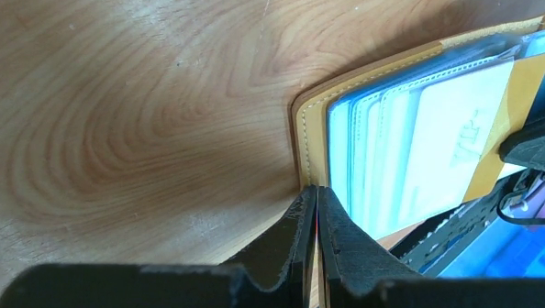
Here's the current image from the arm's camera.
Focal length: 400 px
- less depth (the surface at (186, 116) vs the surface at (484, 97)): The surface at (186, 116).
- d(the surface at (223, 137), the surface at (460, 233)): 13 inches.
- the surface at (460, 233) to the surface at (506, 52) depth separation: 9 inches.
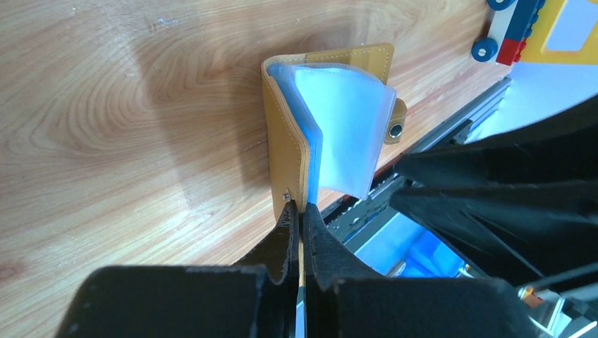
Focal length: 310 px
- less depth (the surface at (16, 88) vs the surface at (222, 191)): The surface at (16, 88).
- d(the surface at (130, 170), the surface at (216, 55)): 3 inches.
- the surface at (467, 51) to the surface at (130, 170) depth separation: 9 inches.
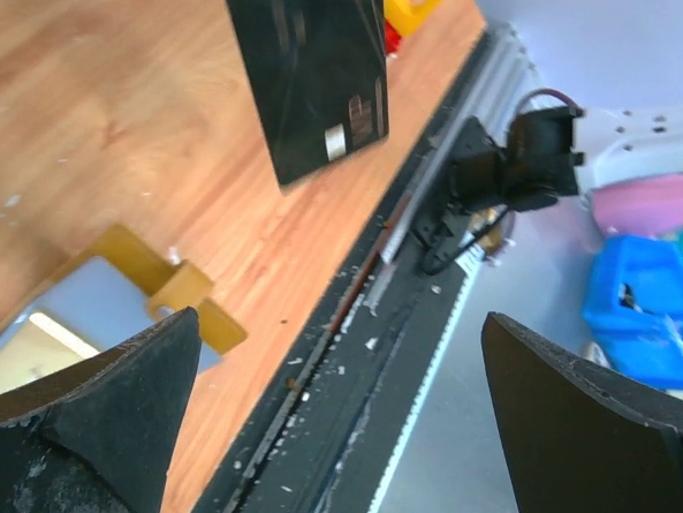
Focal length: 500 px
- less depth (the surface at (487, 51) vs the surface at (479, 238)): The surface at (479, 238).
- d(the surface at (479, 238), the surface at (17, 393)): 20 inches.
